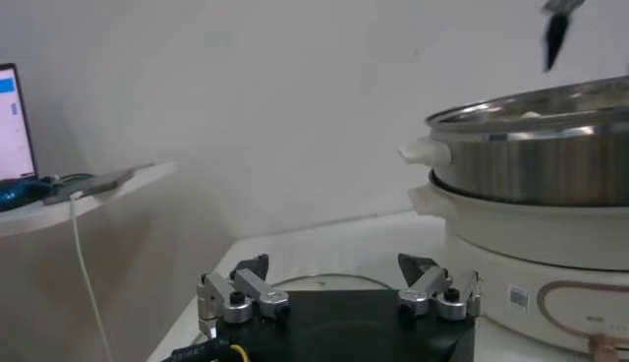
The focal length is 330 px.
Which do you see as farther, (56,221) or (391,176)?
(391,176)

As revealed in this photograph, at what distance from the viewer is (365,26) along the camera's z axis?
0.644 metres

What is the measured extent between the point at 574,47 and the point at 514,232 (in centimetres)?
55.7

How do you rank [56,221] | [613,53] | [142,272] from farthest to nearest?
1. [142,272]
2. [613,53]
3. [56,221]

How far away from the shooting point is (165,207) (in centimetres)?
77.1

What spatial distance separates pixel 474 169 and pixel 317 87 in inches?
17.51

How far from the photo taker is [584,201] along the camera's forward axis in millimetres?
244

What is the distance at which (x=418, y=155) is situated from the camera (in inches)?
13.55

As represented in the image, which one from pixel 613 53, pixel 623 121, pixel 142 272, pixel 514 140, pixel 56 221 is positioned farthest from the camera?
pixel 142 272

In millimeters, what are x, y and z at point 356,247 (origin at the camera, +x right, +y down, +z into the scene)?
(77, 113, 604)

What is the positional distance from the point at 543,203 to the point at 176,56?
2.309 ft

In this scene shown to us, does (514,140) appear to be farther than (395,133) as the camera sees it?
No

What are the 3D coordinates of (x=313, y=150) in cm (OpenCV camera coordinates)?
(-0.3, -7.7, 71.2)

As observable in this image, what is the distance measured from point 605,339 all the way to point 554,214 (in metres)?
0.109

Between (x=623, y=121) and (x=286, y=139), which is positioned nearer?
(x=623, y=121)

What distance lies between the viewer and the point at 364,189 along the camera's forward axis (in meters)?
0.723

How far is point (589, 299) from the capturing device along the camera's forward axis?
0.260 metres

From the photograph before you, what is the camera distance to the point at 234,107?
703 mm

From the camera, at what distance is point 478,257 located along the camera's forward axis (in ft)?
1.079

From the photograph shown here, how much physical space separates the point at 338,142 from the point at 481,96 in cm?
30.4

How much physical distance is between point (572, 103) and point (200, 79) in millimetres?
662

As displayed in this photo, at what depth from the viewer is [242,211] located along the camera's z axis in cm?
75.9

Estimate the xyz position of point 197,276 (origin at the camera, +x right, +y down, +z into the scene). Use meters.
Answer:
(-0.294, 0.226, 0.809)
